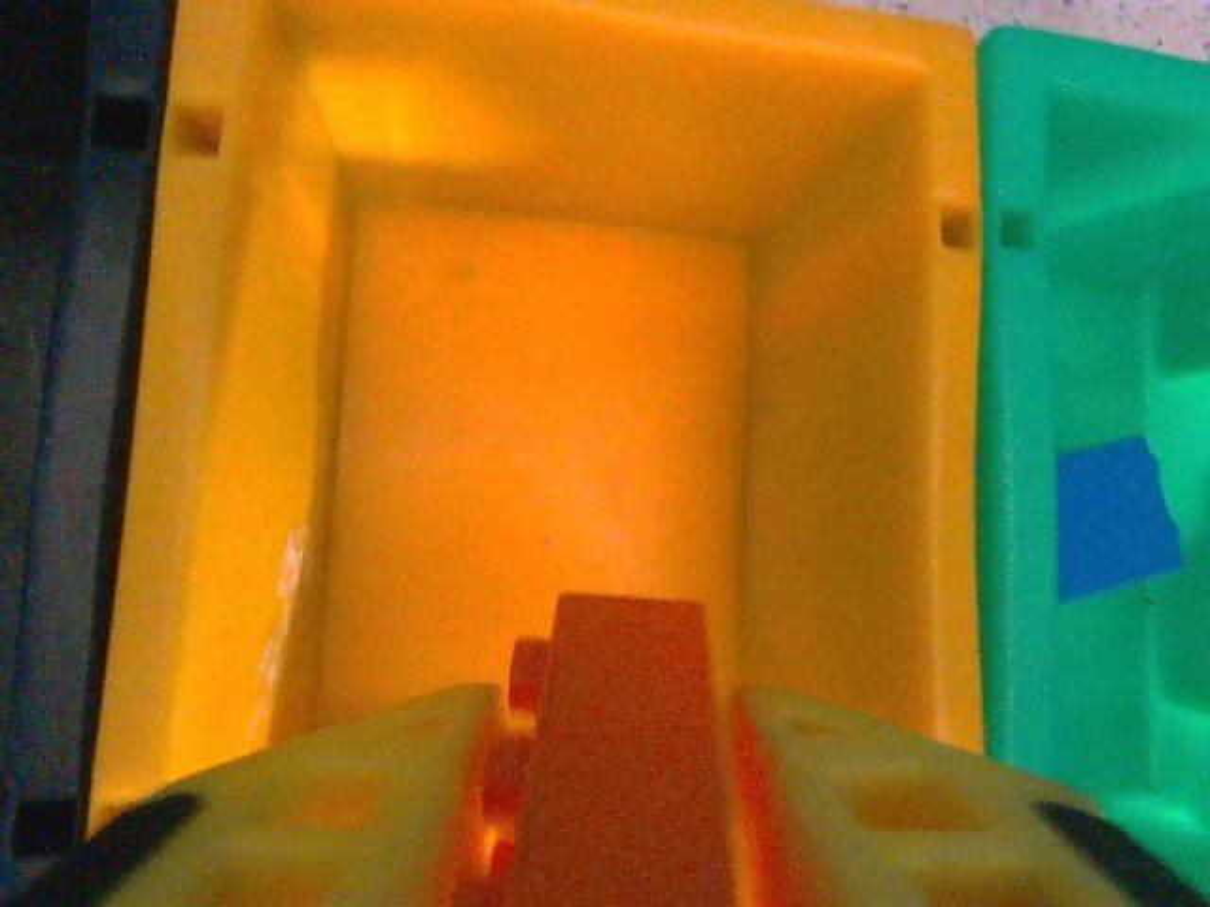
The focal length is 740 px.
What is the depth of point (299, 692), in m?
0.144
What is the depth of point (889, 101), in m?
0.122
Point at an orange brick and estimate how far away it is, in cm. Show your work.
Location: (624, 796)
Edges: (534, 751), (719, 751)
Span in pixels = 719 - 534 = 185 px
True span: about 1.9 cm
Distance = focal length * true span / span in pixels = 740 * 1.9 / 185 = 7.6 cm
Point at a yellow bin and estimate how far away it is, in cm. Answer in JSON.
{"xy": [551, 114], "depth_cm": 13.2}
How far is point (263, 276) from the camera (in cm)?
10.8
